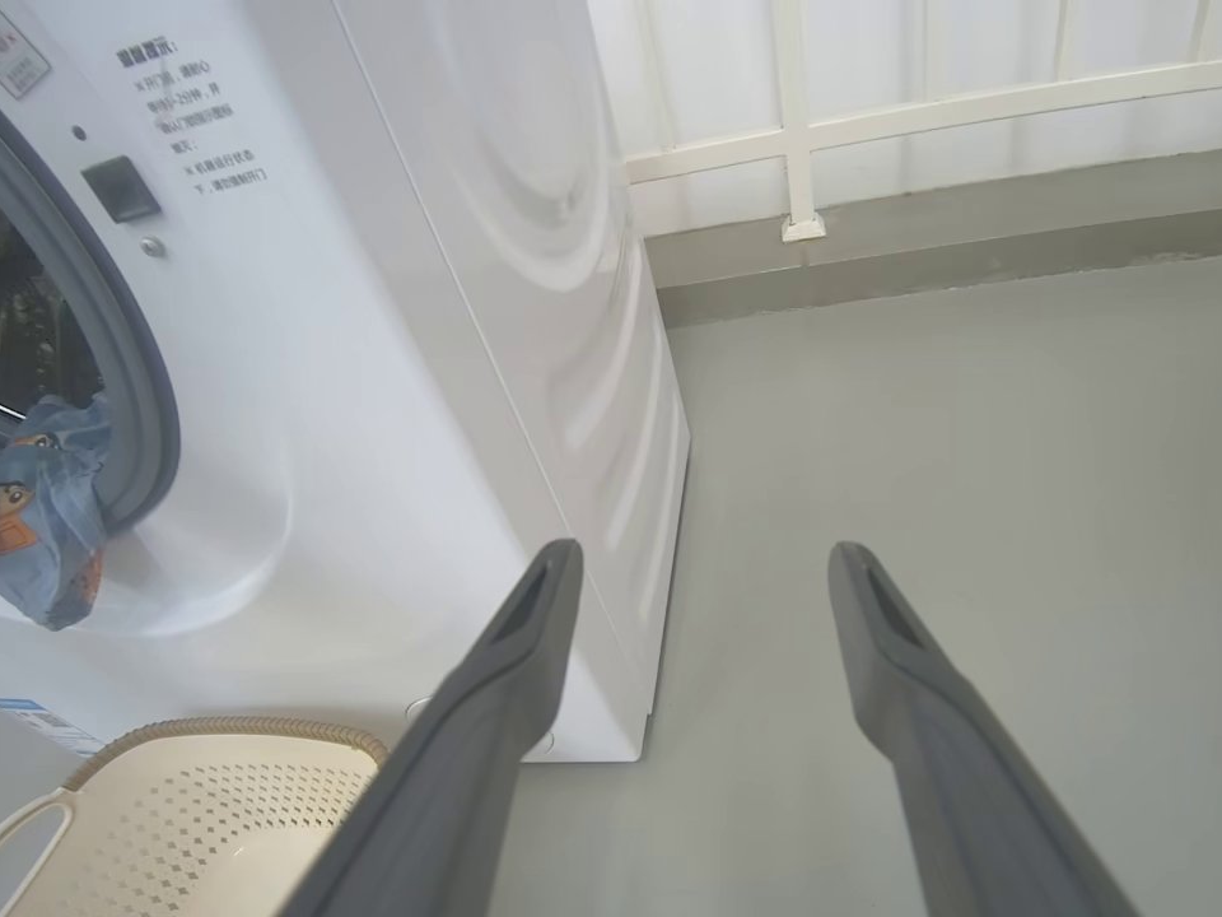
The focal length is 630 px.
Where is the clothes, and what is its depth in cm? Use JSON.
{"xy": [38, 511], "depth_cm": 36.1}
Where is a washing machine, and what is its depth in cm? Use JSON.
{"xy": [409, 319], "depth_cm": 25.4}
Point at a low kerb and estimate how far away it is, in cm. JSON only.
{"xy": [1018, 228], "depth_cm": 96.2}
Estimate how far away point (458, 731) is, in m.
0.069
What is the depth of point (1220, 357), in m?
0.759
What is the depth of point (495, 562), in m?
0.339
